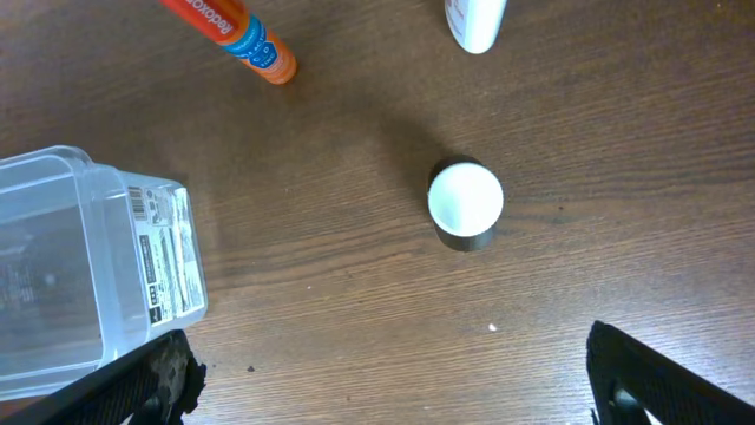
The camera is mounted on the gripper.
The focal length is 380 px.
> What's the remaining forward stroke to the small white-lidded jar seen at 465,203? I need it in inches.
2.7
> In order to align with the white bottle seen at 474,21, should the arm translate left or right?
right
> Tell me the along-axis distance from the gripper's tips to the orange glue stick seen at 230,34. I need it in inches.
6.3
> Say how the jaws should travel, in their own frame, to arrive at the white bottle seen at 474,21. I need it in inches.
right: 2.2; up: 3.1; forward: 6.7
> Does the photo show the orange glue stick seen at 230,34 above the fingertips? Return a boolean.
True
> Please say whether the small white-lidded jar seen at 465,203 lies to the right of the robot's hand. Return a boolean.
True
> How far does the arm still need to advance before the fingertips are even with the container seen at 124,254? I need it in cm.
11.6
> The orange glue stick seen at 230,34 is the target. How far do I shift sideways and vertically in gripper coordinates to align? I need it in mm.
left: 80; up: 73
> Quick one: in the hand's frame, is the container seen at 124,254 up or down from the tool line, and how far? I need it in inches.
down: 1.7
